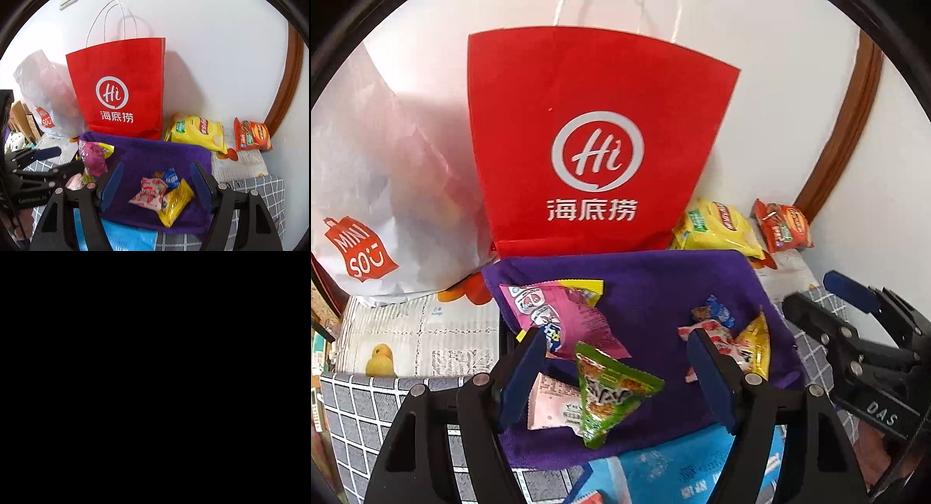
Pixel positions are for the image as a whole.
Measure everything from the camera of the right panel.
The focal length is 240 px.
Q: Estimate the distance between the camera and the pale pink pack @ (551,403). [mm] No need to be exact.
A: Around 172mm
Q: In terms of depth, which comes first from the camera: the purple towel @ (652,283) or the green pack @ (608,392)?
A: The green pack
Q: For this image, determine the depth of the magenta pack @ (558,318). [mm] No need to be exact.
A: Around 188mm
